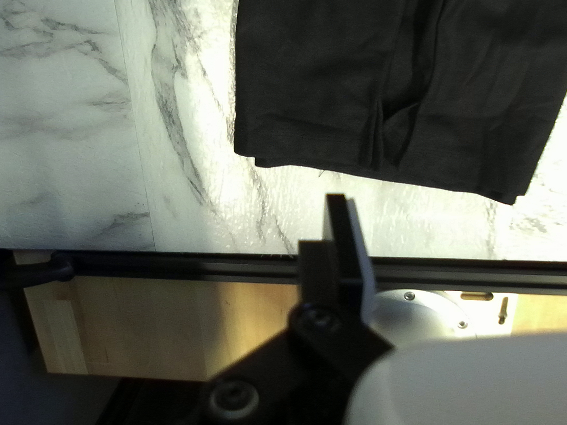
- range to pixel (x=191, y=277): 49.5 cm.
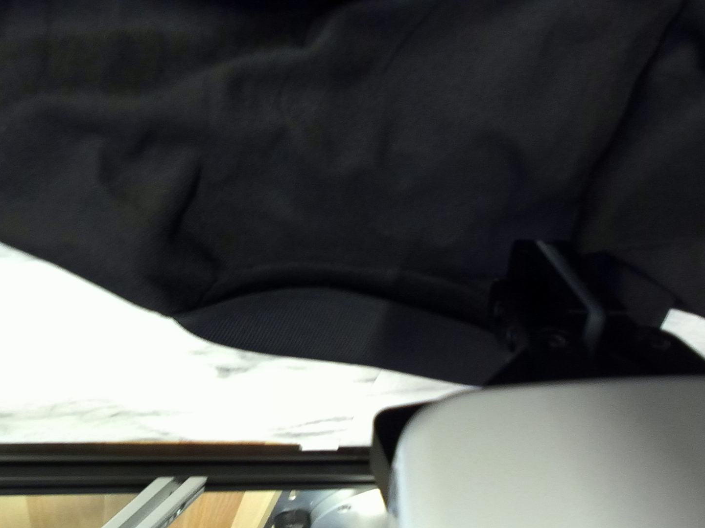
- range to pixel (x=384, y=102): 15.2 cm.
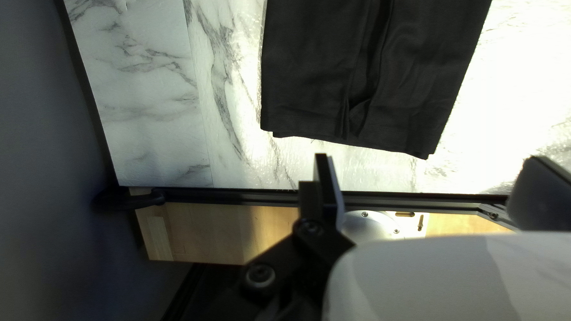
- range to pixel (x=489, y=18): 35.9 cm.
